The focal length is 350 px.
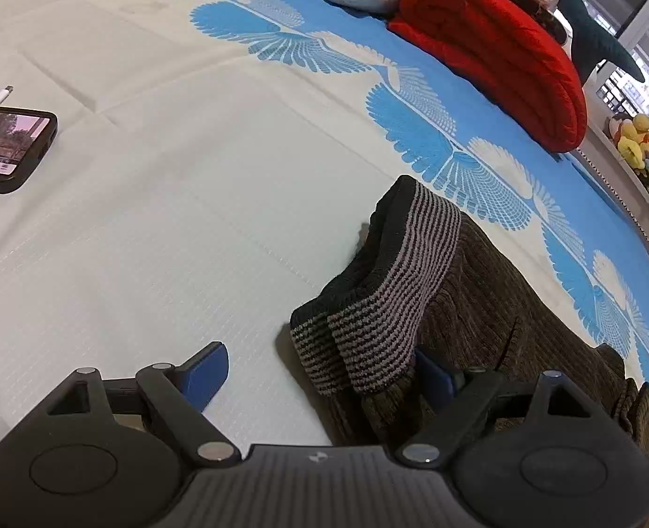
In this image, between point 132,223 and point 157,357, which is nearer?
point 157,357

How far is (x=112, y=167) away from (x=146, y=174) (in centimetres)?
2.5

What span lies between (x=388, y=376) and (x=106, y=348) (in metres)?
0.127

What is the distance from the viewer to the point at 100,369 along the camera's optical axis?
128 mm

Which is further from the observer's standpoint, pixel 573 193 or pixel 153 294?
pixel 573 193

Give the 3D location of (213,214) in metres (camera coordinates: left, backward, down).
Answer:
(0.068, -0.205, -0.030)

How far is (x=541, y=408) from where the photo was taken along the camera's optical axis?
0.070m

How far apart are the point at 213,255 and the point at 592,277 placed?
559 millimetres

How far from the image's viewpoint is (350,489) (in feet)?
0.167

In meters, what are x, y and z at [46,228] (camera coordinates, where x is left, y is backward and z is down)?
(0.155, -0.148, -0.020)

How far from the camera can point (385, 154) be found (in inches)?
13.17

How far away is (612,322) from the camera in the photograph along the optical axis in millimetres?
400

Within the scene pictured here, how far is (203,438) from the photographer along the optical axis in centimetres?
6.3

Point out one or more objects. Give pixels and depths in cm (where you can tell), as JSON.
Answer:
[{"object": "grey-and-black striped ribbed waistband", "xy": [391, 289], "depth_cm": 15.0}, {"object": "dark brown corduroy pants", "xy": [517, 309]}, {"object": "white-and-blue patterned bed sheet", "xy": [189, 214], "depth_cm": 19.7}, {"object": "red rolled blanket", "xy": [494, 50], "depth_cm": 63.9}]

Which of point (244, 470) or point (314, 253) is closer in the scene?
point (244, 470)

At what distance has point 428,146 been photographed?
39.3cm

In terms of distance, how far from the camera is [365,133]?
341 millimetres

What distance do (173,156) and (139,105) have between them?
0.231 feet
